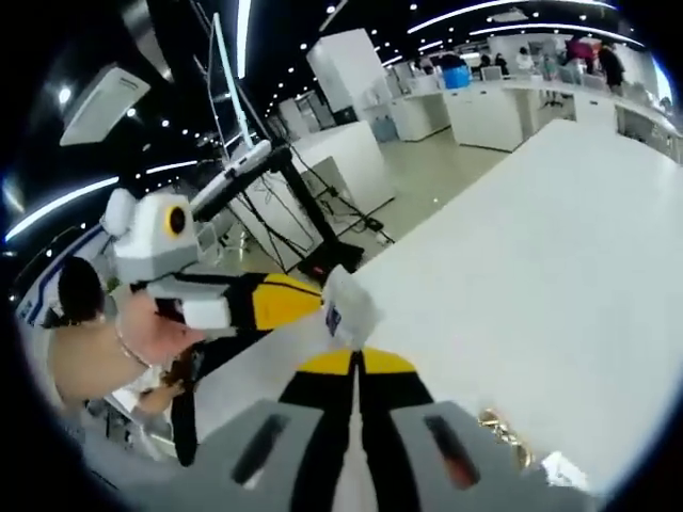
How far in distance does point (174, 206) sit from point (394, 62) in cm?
519.6

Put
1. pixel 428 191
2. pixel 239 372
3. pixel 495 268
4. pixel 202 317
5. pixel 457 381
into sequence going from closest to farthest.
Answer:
pixel 202 317, pixel 457 381, pixel 495 268, pixel 239 372, pixel 428 191

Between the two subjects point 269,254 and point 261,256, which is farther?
point 261,256

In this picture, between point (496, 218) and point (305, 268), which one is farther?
point (305, 268)

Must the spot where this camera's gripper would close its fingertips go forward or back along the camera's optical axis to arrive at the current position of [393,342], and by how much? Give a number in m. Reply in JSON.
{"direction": "forward", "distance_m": 0.066}

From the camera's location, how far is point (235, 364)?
9.69 inches

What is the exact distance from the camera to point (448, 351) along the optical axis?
0.536 ft

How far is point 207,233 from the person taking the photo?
2164mm

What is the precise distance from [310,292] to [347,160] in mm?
1686

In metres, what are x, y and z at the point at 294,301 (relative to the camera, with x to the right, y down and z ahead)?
(-0.039, 0.033, 0.142)

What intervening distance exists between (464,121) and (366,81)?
2083 mm

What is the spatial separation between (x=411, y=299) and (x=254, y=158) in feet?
0.84

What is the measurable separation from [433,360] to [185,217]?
0.24 metres

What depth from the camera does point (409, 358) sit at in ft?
0.57

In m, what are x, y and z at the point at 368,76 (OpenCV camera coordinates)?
(0.285, -3.067, 3.038)

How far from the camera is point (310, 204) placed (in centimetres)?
54.0

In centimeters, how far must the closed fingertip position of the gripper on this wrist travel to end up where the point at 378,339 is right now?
8.3

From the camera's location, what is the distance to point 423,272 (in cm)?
24.3

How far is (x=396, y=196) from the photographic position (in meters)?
2.02

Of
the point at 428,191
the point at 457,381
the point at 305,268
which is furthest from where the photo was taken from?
the point at 428,191

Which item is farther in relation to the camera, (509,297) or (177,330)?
(509,297)

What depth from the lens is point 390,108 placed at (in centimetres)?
293.4

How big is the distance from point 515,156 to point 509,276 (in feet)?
1.06

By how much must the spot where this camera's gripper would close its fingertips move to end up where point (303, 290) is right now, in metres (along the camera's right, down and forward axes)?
(-0.045, -0.027, 0.025)

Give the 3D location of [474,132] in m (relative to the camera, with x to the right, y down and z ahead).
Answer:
(1.400, -1.357, 2.029)

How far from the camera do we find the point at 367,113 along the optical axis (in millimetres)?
3413

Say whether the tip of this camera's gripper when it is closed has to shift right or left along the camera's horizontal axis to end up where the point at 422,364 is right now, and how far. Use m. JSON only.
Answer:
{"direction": "right", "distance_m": 0.048}
